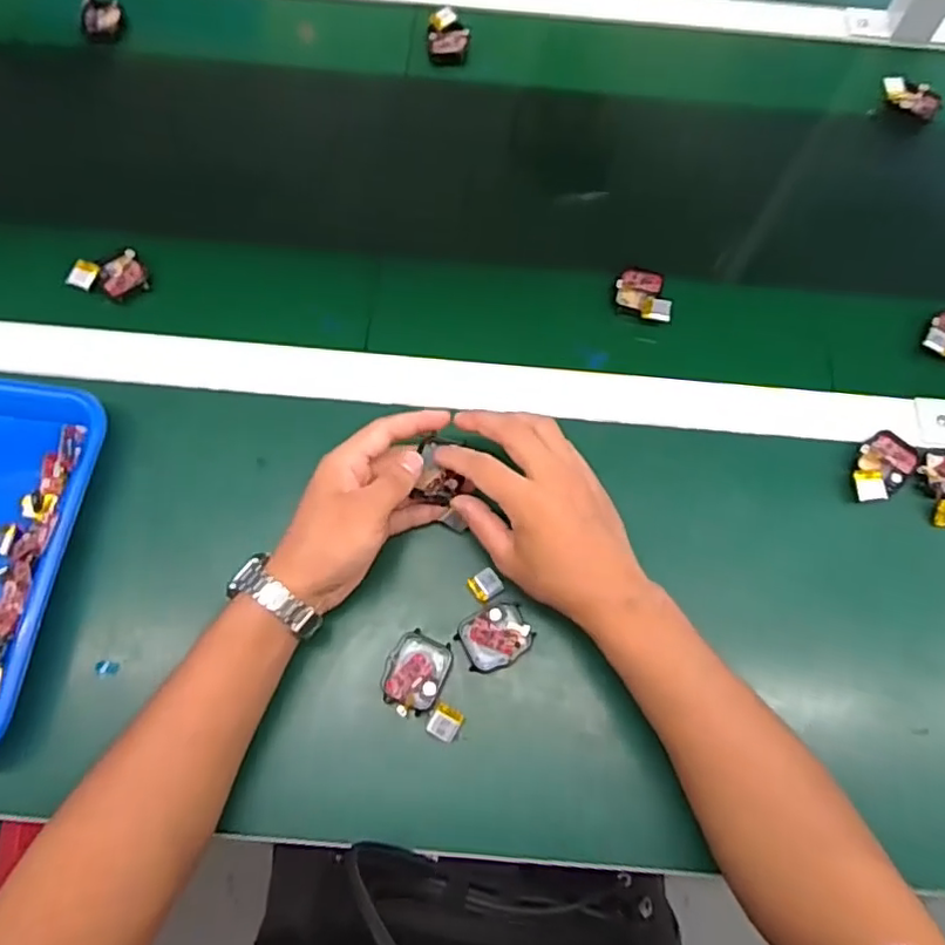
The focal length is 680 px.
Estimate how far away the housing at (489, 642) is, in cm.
46.0
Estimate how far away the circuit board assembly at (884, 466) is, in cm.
50.4
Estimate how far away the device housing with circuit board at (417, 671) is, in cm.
44.9
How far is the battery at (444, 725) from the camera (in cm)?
44.1
